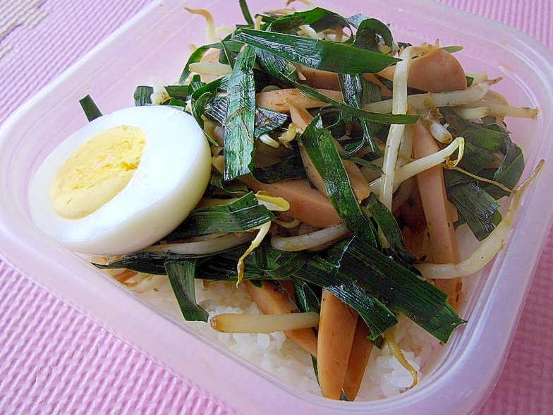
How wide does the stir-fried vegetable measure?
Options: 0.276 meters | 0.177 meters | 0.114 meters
0.114 meters
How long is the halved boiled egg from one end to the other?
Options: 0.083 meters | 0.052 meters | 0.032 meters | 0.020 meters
0.052 meters
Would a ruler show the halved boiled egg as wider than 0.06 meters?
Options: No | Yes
No
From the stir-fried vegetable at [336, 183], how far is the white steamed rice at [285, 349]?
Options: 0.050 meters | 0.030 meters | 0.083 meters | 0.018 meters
0.050 meters
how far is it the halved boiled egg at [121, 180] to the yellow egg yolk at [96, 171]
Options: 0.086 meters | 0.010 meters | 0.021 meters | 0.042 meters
0.010 meters
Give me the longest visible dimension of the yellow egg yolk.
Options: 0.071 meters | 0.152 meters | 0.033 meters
0.033 meters
